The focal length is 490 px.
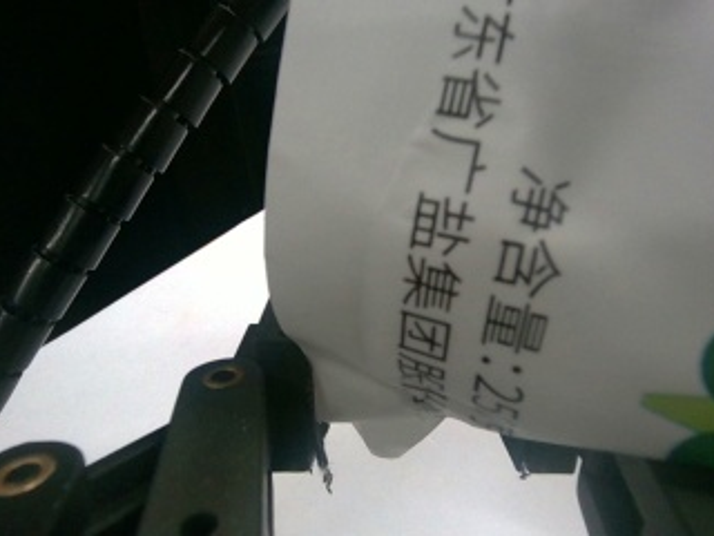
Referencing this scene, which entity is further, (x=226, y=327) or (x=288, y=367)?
(x=226, y=327)

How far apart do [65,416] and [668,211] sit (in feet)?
1.138

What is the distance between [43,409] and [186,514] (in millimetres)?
325

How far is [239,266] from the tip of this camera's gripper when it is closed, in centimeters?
37.1

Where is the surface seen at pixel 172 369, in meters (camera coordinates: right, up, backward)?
(-0.126, -0.070, -0.333)

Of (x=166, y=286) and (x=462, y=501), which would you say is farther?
(x=166, y=286)

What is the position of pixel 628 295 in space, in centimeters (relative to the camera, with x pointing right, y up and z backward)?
(3.0, -0.3, -5.2)

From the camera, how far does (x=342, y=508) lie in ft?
0.726

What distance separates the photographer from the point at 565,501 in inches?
8.24

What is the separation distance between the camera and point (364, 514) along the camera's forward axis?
0.217m

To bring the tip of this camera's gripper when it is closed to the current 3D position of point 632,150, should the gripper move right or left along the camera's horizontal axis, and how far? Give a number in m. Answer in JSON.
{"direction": "right", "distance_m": 0.020}

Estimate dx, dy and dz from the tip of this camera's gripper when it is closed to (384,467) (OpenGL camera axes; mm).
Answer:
(4, -92, -125)

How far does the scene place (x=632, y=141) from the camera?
0.051m

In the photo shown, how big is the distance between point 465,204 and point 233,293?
14.93 inches

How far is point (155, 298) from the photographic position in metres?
0.427

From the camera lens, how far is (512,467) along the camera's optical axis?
0.747 ft

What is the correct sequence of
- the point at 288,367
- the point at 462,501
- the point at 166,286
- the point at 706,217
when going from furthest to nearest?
1. the point at 166,286
2. the point at 462,501
3. the point at 288,367
4. the point at 706,217

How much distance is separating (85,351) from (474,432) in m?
0.292

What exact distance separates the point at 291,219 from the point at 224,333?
310mm

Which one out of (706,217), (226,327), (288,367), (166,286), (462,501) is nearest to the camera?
(706,217)

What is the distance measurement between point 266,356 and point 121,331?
352mm

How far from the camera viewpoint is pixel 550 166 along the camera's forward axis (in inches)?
2.16

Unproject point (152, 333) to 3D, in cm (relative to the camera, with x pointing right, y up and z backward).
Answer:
(-15.8, -5.1, -37.6)

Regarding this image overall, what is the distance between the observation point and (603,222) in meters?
0.053

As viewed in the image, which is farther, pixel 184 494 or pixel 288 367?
pixel 288 367

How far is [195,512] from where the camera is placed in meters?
0.052

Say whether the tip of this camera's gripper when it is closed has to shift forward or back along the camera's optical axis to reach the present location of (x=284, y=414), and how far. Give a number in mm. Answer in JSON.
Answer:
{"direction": "back", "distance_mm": 33}
